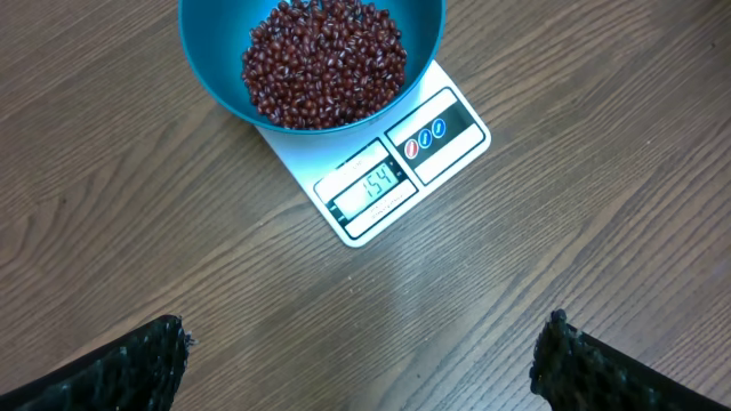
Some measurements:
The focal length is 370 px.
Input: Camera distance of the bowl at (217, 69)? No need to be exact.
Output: 25 centimetres
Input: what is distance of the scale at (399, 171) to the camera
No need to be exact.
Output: 30 centimetres
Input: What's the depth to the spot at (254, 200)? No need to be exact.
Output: 32 centimetres
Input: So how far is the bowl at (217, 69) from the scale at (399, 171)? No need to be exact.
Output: 15 centimetres
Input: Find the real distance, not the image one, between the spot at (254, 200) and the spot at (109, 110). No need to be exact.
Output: 16 centimetres
